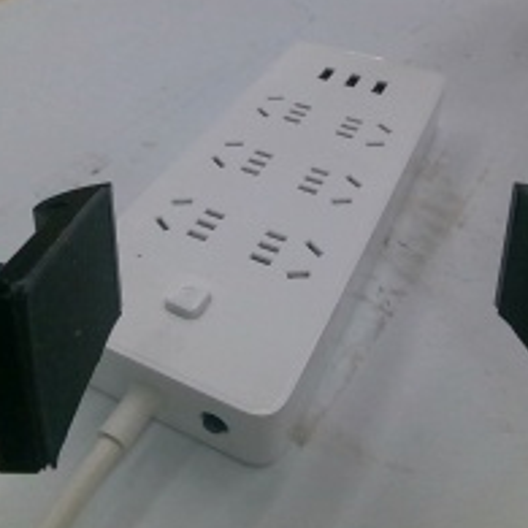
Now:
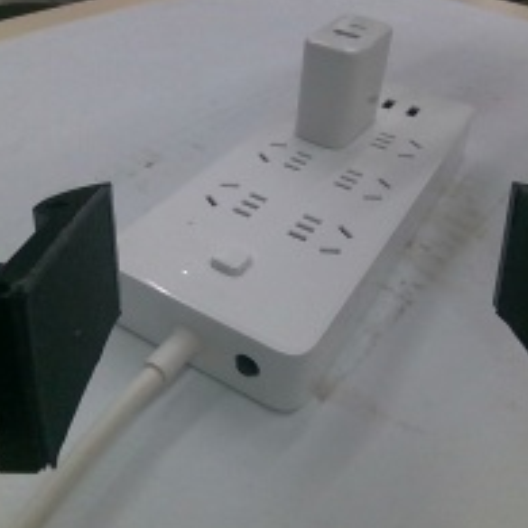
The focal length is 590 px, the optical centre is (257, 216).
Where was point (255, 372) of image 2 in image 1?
[224, 429]
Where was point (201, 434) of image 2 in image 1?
[170, 502]
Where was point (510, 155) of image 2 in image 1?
[486, 122]
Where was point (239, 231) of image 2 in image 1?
[195, 260]
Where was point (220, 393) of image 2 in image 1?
[189, 449]
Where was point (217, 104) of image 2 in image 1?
[167, 89]
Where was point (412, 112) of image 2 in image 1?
[379, 88]
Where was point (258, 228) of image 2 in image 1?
[216, 254]
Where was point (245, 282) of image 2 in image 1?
[204, 326]
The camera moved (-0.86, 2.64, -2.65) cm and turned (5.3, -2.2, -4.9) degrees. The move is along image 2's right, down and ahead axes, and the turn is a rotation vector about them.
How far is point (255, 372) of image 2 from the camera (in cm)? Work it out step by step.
Match in image 1: (224, 429)
Lens distortion: small
With the camera's turn undone = (224, 429) rotated by (-5.3, 2.2, 4.9) degrees = (225, 490)
Parallax in y = 490 - 372 = 118 px
Pixels from centre = 490 - 216 = 274 px
Depth = (focal length * move down - pixels from centre * move ahead) / parallax = (590 * 2.64 - 274 * (-2.65)) / 118 = (1557.6 - (-726.1)) / 118 = 2283.7 / 118 = 19.4 cm
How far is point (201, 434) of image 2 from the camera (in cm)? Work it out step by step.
Match in image 1: (170, 502)
Lens distortion: small
With the camera's turn undone = (170, 502) rotated by (-5.3, 2.2, 4.9) degrees = (162, 563)
Parallax in y = 563 - 434 = 129 px
Pixels from centre = 563 - 216 = 347 px
Depth = (focal length * move down - pixels from centre * move ahead) / parallax = (590 * 2.64 - 347 * (-2.65)) / 129 = (1557.6 - (-919.55)) / 129 = 2477.15 / 129 = 19.2 cm
